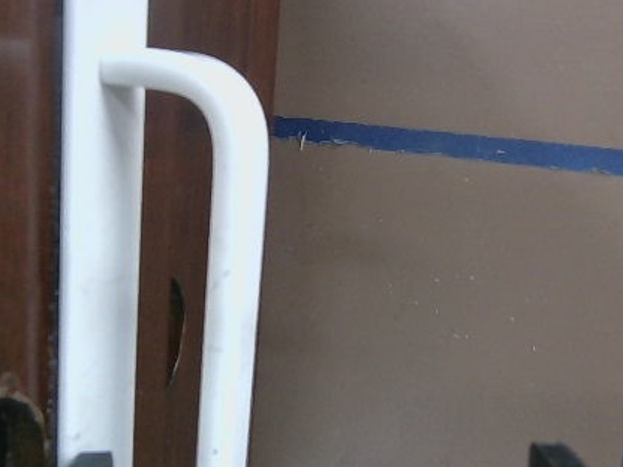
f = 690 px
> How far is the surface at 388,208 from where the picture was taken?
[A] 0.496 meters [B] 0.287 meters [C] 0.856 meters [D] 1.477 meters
B
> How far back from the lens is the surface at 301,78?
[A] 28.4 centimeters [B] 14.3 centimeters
A
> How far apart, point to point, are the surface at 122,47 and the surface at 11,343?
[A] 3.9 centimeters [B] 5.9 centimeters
B
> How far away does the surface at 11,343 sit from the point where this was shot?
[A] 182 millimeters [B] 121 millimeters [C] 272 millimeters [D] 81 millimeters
B
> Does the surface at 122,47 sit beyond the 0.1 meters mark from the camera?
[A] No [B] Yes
B
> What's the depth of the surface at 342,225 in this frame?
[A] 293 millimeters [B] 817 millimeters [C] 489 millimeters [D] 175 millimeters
A
